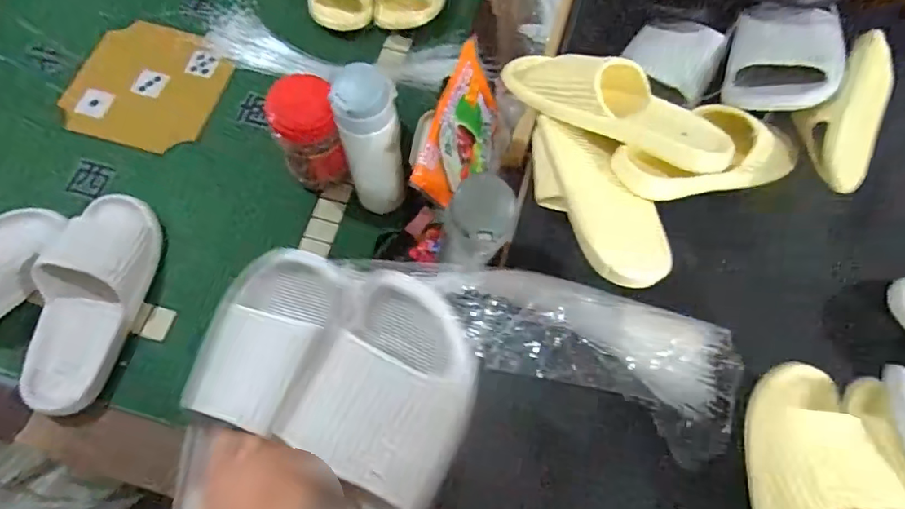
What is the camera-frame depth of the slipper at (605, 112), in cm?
57.9
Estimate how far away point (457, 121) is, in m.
0.580
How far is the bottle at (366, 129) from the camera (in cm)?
61.9
